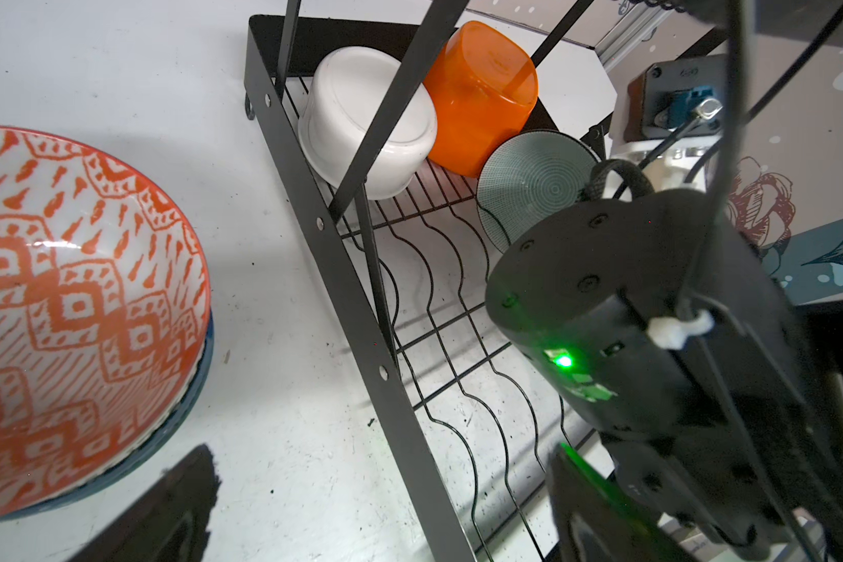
Q1. Estimate the camera's range to the orange bowl @ x=479, y=102.
A1. That's 0.279m.

Q2. What's the forward offset of the orange-red patterned bowl @ x=23, y=309 from the fingertips along the tool axis?
A2. 0.061m.

Q3. Does the TCP fall short of the green-patterned bowl @ x=533, y=186 after 0.1m along its heading?
A3. yes

Q4. In camera terms, does the TCP go up or down to point at the orange bowl @ x=479, y=102?
A4. Up, as the camera sees it.

Q5. what's the in-plane offset to the green-patterned bowl @ x=533, y=186 from the tool tip's line
A5. Move 0.141m right and 0.006m up.

Q6. how far sideways is the orange bowl @ x=479, y=102 from the tool tip
A6. Maybe 0.085m right.

